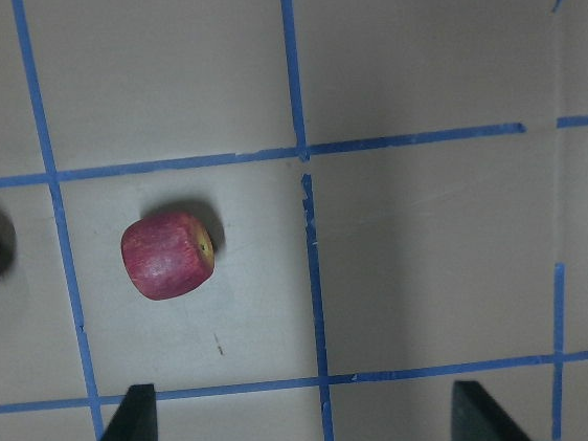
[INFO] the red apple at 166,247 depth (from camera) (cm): 41
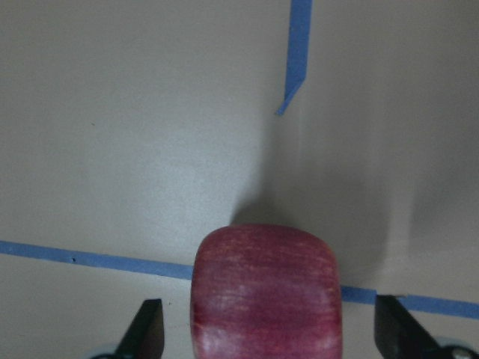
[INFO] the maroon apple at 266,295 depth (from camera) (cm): 14
